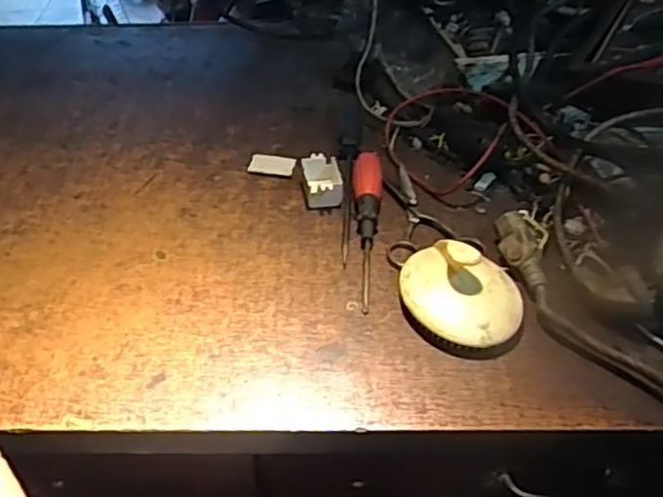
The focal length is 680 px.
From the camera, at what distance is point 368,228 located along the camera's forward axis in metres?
0.524

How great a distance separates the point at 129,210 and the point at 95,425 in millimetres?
210

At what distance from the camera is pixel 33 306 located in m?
0.449

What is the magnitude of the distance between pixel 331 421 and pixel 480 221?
0.232 m

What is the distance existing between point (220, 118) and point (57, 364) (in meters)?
0.331

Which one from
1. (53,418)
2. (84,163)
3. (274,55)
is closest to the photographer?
(53,418)

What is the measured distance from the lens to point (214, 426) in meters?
0.388

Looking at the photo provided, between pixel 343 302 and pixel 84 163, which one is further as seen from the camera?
pixel 84 163

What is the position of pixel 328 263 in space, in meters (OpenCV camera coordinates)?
(-0.003, 0.011, 0.502)

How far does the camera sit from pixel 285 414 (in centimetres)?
39.5

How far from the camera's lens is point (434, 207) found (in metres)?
0.568

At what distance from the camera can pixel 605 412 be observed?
410 millimetres

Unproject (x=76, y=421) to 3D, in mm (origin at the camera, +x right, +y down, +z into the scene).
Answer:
(-146, 100, 380)

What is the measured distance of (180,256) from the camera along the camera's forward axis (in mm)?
501

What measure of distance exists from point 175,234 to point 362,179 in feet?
0.520

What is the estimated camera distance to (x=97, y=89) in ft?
2.312

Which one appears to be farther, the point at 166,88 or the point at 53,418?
the point at 166,88

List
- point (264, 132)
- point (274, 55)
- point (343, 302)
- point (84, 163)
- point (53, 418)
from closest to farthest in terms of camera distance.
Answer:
point (53, 418), point (343, 302), point (84, 163), point (264, 132), point (274, 55)

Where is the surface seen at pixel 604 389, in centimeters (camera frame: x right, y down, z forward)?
(16.8, 8.7, 42.9)

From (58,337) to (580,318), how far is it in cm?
35.1

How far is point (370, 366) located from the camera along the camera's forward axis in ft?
1.398

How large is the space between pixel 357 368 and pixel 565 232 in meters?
0.219
